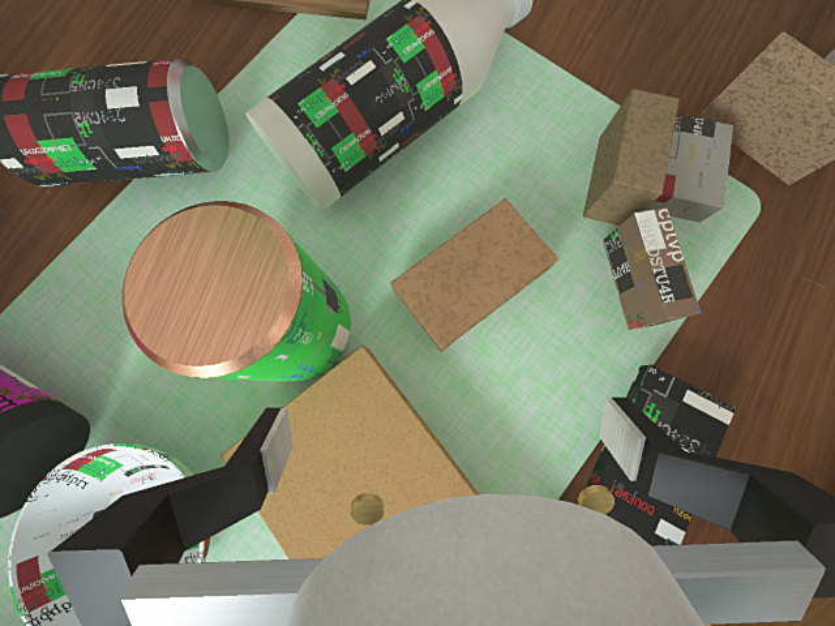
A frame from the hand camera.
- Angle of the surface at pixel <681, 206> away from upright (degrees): 1
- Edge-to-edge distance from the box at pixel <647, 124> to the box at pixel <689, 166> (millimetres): 3
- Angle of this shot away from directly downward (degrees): 11
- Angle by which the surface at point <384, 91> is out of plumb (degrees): 54
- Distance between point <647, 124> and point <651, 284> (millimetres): 95
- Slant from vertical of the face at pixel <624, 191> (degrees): 2
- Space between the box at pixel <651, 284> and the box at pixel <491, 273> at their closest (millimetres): 40
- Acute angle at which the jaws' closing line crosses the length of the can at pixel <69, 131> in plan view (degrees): 3
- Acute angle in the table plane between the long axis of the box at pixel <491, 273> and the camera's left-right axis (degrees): 37
